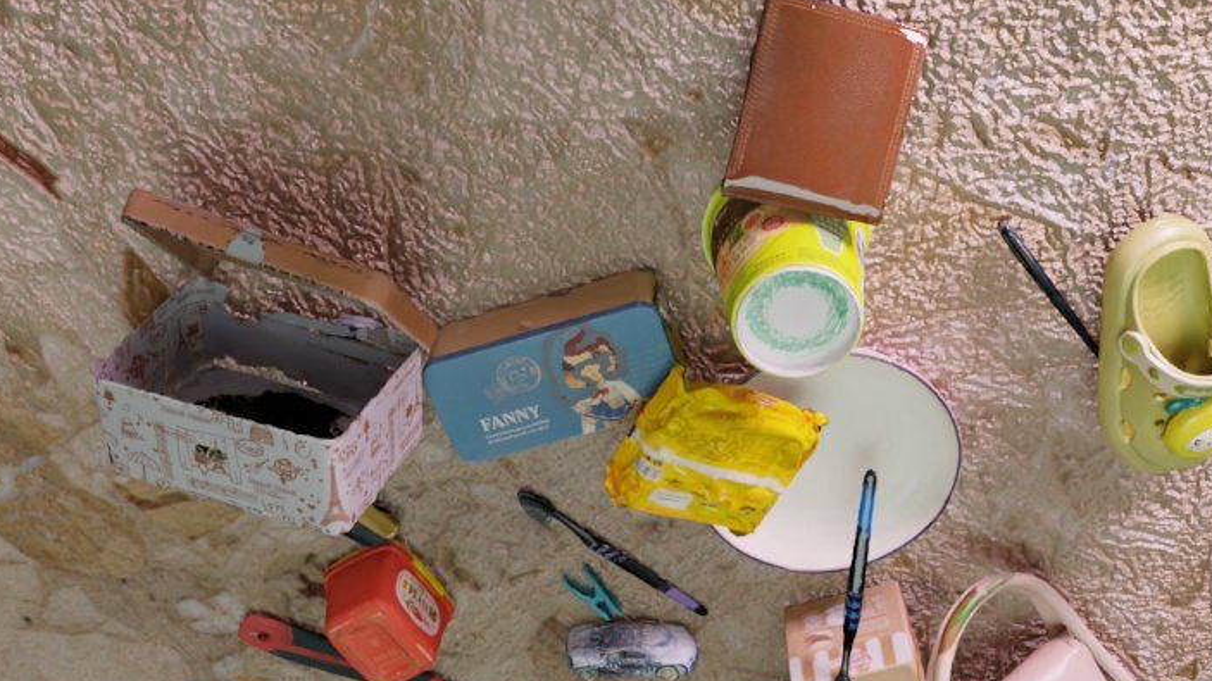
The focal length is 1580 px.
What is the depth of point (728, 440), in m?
1.043
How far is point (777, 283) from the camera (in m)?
0.937
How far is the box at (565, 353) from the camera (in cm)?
107.7
